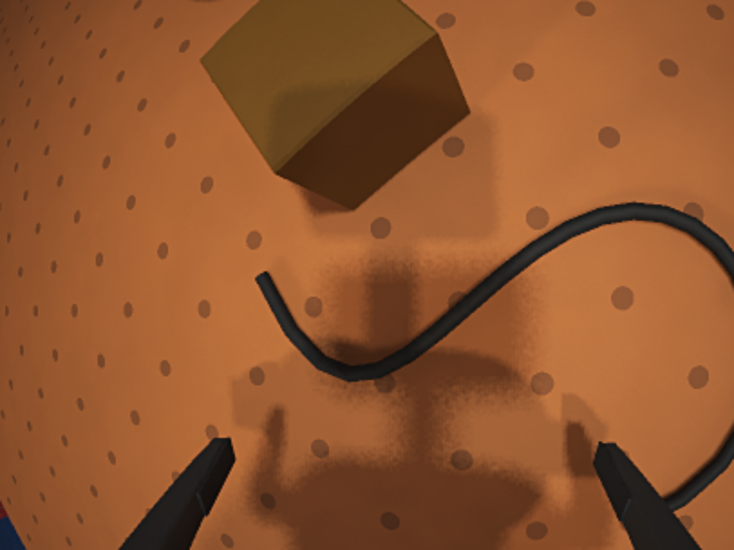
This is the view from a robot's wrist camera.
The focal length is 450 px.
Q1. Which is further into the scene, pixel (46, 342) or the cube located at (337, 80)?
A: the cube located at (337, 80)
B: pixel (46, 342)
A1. B: pixel (46, 342)

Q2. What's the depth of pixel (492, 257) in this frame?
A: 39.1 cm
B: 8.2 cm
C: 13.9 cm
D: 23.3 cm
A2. C: 13.9 cm

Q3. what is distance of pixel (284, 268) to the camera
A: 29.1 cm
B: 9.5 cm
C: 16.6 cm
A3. C: 16.6 cm

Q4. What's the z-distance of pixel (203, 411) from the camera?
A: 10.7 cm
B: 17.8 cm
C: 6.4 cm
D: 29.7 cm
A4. B: 17.8 cm

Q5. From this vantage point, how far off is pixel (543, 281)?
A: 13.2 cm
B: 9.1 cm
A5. A: 13.2 cm

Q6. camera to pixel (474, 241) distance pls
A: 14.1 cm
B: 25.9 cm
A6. A: 14.1 cm

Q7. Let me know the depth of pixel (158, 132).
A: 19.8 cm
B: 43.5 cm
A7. A: 19.8 cm

